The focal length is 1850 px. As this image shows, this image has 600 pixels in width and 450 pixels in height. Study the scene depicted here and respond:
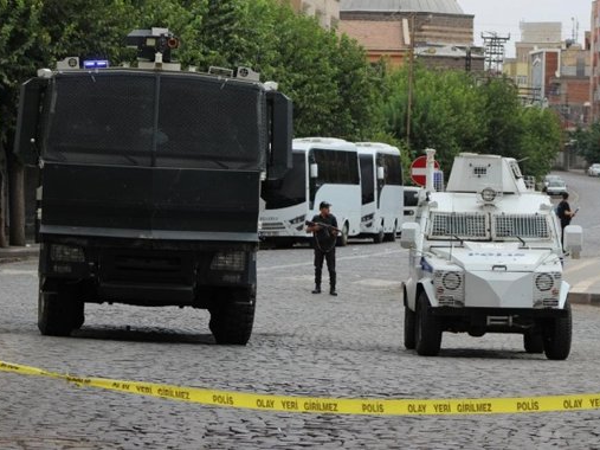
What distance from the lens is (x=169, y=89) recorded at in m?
19.5

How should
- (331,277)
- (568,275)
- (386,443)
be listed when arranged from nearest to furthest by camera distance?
(386,443) → (331,277) → (568,275)

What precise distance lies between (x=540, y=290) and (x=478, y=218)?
1994mm

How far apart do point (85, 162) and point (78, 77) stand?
3.20ft

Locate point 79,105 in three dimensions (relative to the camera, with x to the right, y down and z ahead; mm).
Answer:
(-2292, -1239, 19236)

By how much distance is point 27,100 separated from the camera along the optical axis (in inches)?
748

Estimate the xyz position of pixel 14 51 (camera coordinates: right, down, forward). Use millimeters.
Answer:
(-6607, -4016, 42800)

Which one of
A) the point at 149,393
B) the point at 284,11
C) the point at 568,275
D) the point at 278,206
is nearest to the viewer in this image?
the point at 149,393

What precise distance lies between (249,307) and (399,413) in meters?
6.66

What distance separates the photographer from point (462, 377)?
55.1 ft

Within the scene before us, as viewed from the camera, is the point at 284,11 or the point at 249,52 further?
the point at 284,11

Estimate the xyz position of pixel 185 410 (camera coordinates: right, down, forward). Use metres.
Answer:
(-0.80, 1.30, 12.91)

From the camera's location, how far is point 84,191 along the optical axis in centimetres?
1897

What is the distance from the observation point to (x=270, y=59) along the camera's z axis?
6245 centimetres

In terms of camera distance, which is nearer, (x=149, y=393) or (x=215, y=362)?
(x=149, y=393)

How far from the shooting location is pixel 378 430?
1218cm

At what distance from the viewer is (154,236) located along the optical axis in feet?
62.3

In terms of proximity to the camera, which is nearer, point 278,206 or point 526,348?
point 526,348

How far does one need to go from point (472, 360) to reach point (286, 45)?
53896 mm

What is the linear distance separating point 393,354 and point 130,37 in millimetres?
4690

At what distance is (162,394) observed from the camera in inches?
531

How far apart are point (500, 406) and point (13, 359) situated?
196 inches

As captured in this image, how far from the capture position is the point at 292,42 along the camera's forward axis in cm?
7394
